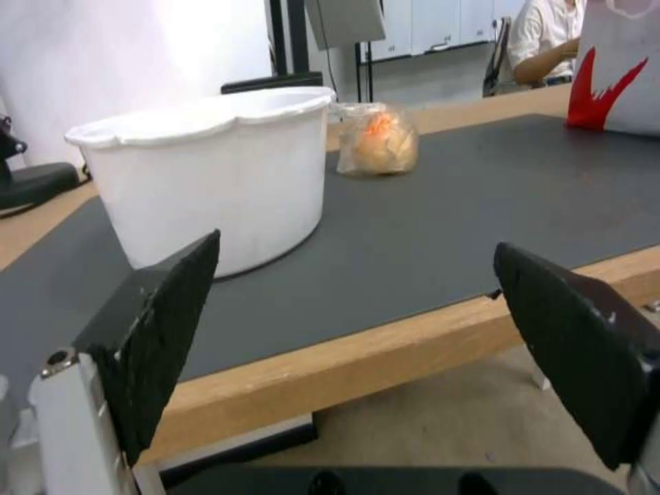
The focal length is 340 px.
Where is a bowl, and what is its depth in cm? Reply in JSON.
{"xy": [205, 176], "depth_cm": 23.9}
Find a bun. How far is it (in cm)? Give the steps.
Position in the image: (378, 141)
Endpoints: (340, 137), (418, 140)
Span in pixels = √((418 − 340)² + (140 − 137)²) = 78 px
Real span ≈ 10.4 cm
Depth = focal length × real span / span in pixels = 340 × 10.4 / 78 = 45.3 cm
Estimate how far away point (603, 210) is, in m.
0.306
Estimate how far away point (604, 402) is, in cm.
7.7
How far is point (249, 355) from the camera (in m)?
0.208
